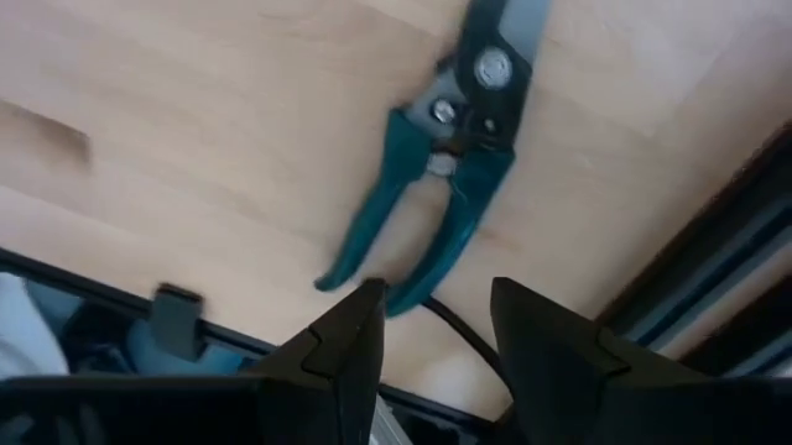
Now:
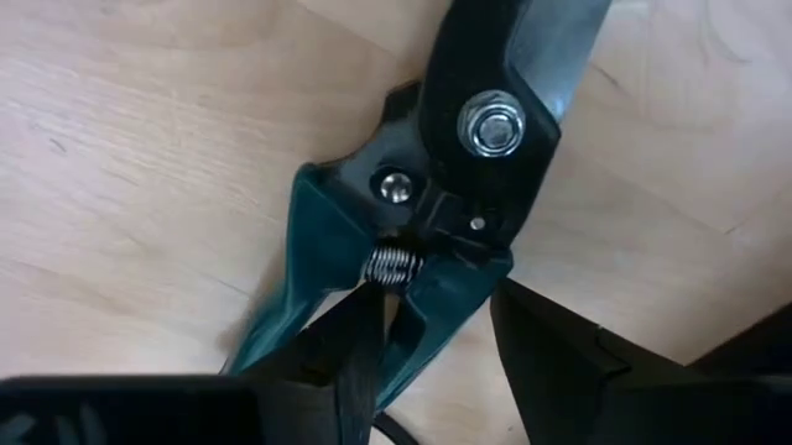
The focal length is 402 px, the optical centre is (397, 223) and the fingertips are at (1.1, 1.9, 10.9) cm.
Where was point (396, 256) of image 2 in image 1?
[446, 157]
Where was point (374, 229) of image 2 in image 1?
[432, 141]
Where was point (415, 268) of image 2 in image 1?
[457, 164]
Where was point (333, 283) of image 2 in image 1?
[410, 176]
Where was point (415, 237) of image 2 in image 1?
[456, 143]
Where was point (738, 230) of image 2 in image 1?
[659, 136]
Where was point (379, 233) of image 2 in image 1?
[435, 143]
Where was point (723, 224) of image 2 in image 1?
[645, 131]
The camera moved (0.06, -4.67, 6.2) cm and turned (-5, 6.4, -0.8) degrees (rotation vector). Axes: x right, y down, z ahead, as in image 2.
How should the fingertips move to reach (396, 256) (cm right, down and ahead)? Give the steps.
Same point in image 1: (446, 157)
Lens distortion: small
Without the rotation = (446, 157) rotated by (5, -6.4, 0.8) degrees = (402, 121)
Parallax in y = 121 - 256 = -135 px
Pixels from centre = 121 - 223 = -102 px
Depth = (focal length · move down - pixels from centre · move ahead) / parallax = (402 · (-4.67) - (-102) · 6.2) / (-135) = (-1877.34 - (-632.4)) / (-135) = -1244.94 / (-135) = 9.2 cm
Right of the camera = (x - centre x) · depth / focal length = (396 - 397) · 9.2 / 402 = 0.0 cm
Down from the camera = (y - centre y) · depth / focal length = (256 - 223) · 9.2 / 402 = 0.8 cm
Offset = (right, down, depth) - fingertips = (0.0, 0.8, 9.2) - (1.1, 1.9, 10.9) = (-1.1, -1.1, -1.7) cm
Would closing now pinch that exact spot? maybe
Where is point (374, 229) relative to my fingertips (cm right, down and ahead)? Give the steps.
Same point in image 1: (432, 141)
Lens distortion: small
Without the rotation = (432, 141) rotated by (5, -6.4, 0.8) degrees = (389, 104)
Parallax in y = 104 - 229 = -125 px
Pixels from centre = 104 - 223 = -119 px
Depth = (focal length · move down - pixels from centre · move ahead) / parallax = (402 · (-4.67) - (-119) · 6.2) / (-125) = (-1877.34 - (-737.8)) / (-125) = -1139.54 / (-125) = 9.1 cm
Right of the camera = (x - centre x) · depth / focal length = (374 - 397) · 9.1 / 402 = -0.5 cm
Down from the camera = (y - centre y) · depth / focal length = (229 - 223) · 9.1 / 402 = 0.1 cm
Offset = (right, down, depth) - fingertips = (-0.5, 0.1, 9.1) - (1.1, 1.9, 10.9) = (-1.6, -1.8, -1.8) cm
Would closing now pinch that exact spot? no
